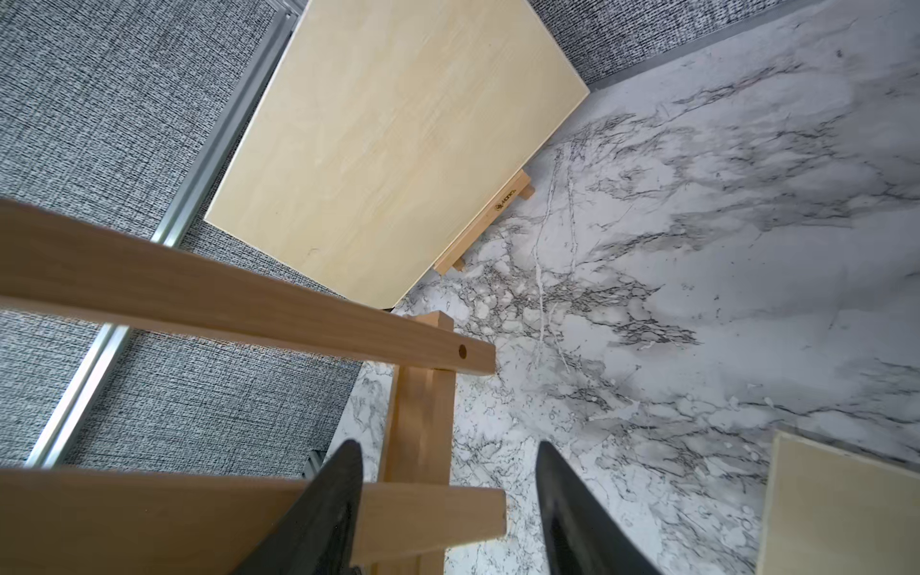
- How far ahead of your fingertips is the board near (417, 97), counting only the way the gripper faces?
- In the pointing direction, the distance still to close between the jaws and the board near (417, 97) is 384 mm.
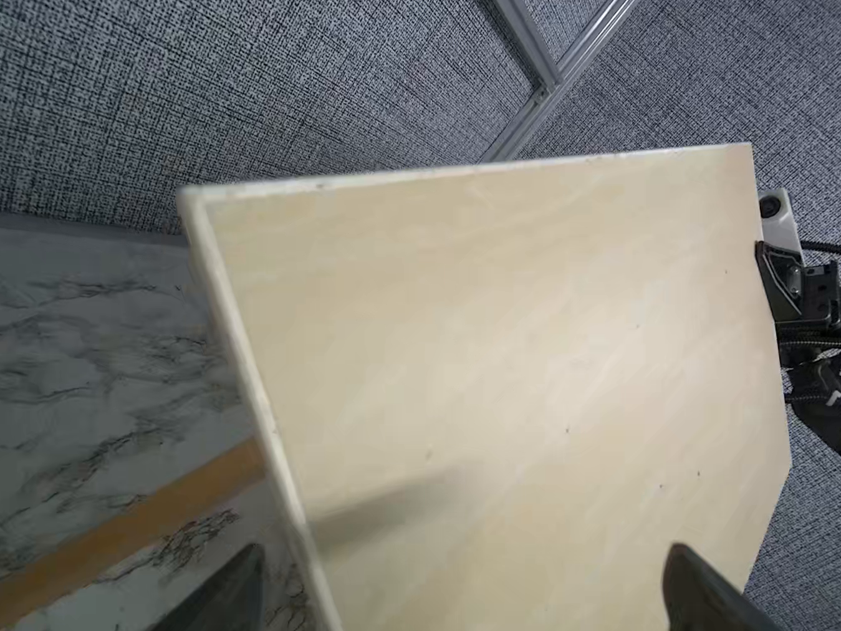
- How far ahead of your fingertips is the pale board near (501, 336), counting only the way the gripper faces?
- In the pointing direction, the distance still to close between the jaws and the pale board near (501, 336) is 55 mm.
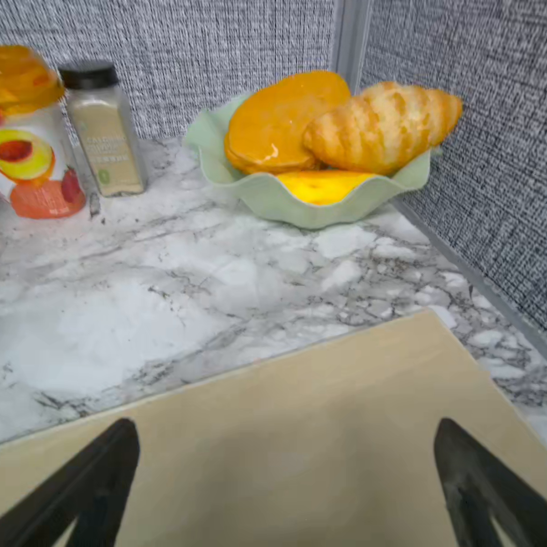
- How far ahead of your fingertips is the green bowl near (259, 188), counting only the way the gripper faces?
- In the pointing direction, the distance still to close between the jaws and the green bowl near (259, 188) is 169 mm.
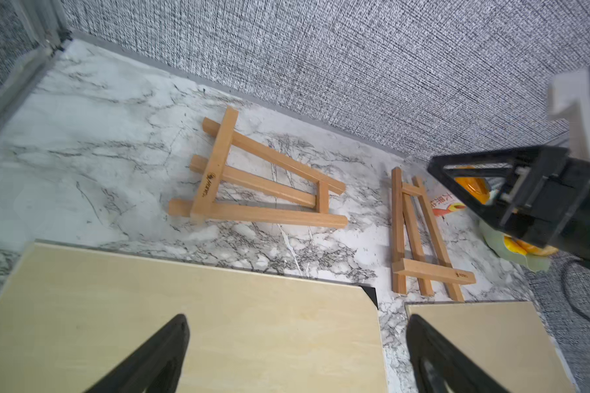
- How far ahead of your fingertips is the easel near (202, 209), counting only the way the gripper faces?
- In the pointing direction, the distance still to close between the jaws and the easel near (202, 209) is 176 mm.
